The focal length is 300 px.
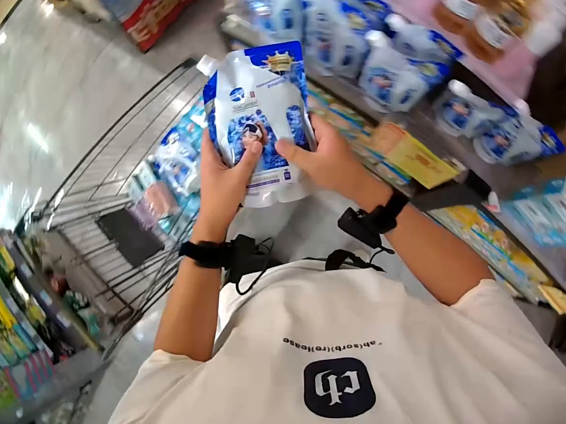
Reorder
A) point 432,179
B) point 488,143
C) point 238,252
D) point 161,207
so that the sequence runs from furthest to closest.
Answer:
point 161,207, point 432,179, point 488,143, point 238,252

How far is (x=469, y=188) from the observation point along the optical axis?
62.4cm

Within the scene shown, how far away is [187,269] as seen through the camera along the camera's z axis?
39.2cm

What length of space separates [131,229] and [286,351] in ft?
2.820

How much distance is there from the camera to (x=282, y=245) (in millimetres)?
1446

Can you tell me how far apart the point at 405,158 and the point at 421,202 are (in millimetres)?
299

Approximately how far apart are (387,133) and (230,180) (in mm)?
439

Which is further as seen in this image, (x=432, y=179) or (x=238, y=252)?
(x=432, y=179)

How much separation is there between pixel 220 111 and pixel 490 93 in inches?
19.09

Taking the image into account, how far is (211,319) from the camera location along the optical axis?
419 millimetres

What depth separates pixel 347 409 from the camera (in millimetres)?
183

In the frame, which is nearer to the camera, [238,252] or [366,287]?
[366,287]

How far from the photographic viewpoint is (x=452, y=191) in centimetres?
69.0

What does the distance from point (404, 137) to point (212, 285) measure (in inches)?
20.19

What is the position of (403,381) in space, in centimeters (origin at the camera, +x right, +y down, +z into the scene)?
(9.7, 14.0, 20.2)

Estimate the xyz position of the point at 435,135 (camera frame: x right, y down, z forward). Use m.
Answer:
(0.353, -0.178, 0.612)

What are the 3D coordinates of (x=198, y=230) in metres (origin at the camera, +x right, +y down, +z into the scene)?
(-0.117, 0.026, 0.404)

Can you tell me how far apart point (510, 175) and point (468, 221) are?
27.0 cm

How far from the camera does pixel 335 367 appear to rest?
0.789 ft

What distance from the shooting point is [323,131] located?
1.281 feet

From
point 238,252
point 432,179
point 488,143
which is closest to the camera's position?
point 238,252

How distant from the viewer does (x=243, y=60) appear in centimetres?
38.2
